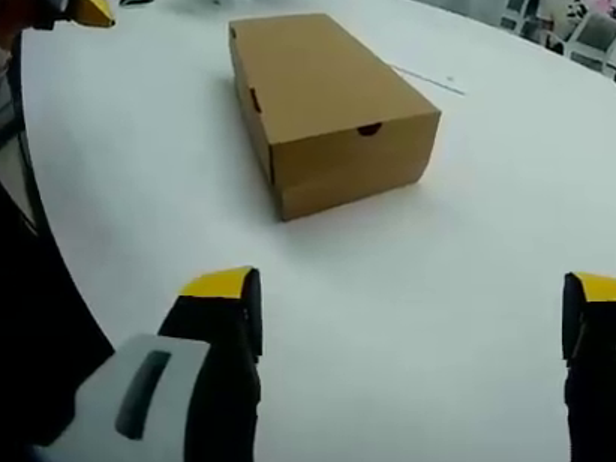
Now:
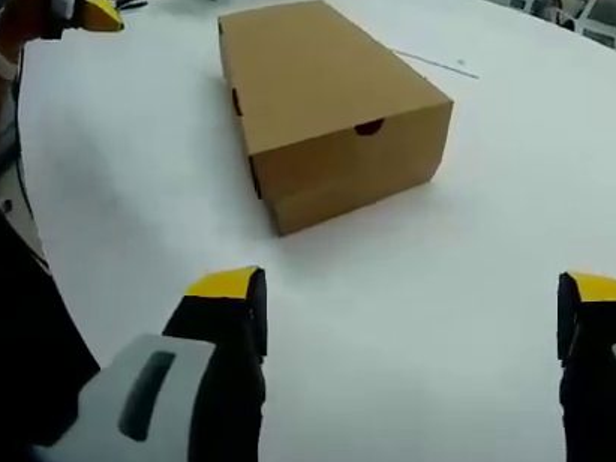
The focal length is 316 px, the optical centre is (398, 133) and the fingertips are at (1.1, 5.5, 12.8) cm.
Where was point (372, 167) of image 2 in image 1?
[368, 165]
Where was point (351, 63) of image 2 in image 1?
[353, 74]
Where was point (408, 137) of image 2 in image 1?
[400, 140]
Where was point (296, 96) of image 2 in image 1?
[306, 99]
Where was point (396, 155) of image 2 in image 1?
[390, 156]
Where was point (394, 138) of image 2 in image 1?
[389, 141]
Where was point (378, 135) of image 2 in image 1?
[376, 137]
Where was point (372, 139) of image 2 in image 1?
[371, 140]
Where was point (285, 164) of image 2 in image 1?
[295, 156]
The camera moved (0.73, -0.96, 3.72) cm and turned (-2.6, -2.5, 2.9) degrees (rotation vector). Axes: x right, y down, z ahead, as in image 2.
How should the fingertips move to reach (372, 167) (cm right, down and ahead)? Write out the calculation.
Same point in image 1: (368, 165)
Lens distortion: small
Corrected for the turn = (368, 165) rotated by (2.6, 2.5, -2.9) degrees = (383, 152)
Disparity in y = 152 - 167 = -15 px
Pixels from centre = 152 - 133 = 19 px
Depth = (focal length * move down - pixels from centre * move ahead) / disparity = (316 * (-0.96) - 19 * 3.72) / (-15) = (-303.36 - 70.68) / (-15) = -374.04 / (-15) = 24.9 cm
Right of the camera = (x - centre x) * depth / focal length = (372 - 398) * 24.9 / 316 = -2.0 cm
Down from the camera = (y - centre y) * depth / focal length = (167 - 133) * 24.9 / 316 = 2.7 cm
Offset = (right, down, depth) - fingertips = (-2.0, 2.7, 24.9) - (1.1, 5.5, 12.8) = (-3.1, -2.8, 12.1) cm
Would the fingertips close on that exact spot? no
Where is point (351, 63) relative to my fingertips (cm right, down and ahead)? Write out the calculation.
Same point in image 1: (353, 74)
Lens distortion: too large to triangulate
Estimated depth: about 27.8 cm
Right of the camera: about -4.3 cm
Down from the camera: about -6.3 cm
Offset = (right, down, depth) - fingertips = (-4.3, -6.3, 27.8) - (1.1, 5.5, 12.8) = (-5.4, -11.8, 15.0) cm
Would the fingertips close on that exact spot? no
